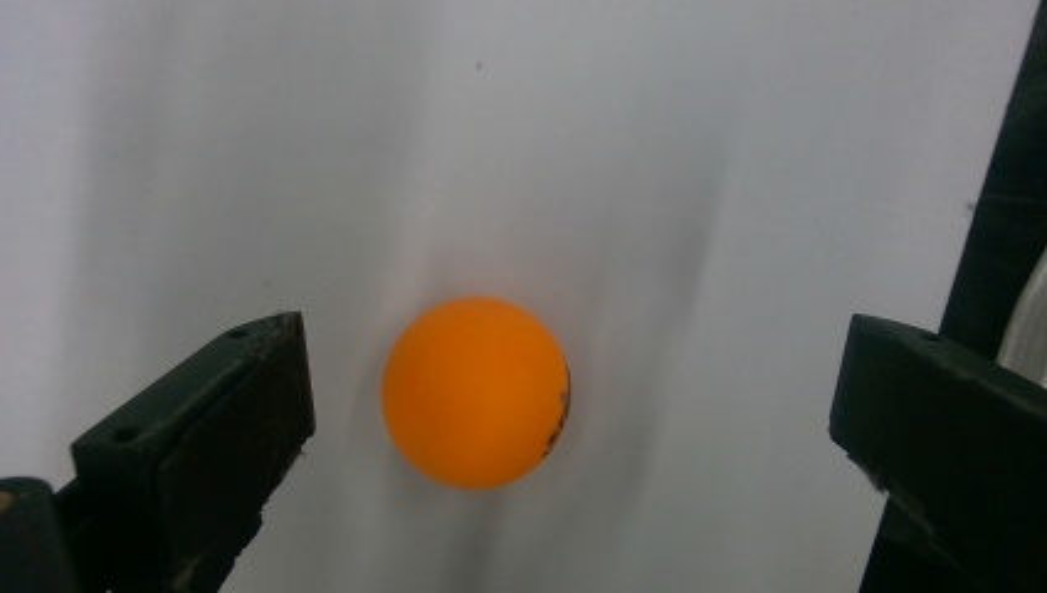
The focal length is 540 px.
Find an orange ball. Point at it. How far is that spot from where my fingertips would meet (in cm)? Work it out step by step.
Where the fingertips would meet: pixel (569, 332), depth: about 11.4 cm
Orange ball: pixel (477, 391), depth: about 10.3 cm
Forward = object depth - fingertip depth = 10.3 - 11.4 = -1.1 cm
Right of the fingertips: about -1.8 cm
Down from the fingertips: about 1.1 cm
Total distance = sqrt(forward^2 + right^2 + down^2) = sqrt((-1.1)^2 + (-1.8)^2 + 1.1^2) = 2.4 cm
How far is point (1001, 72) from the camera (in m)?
0.13
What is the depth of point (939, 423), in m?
0.07
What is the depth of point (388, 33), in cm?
12.6
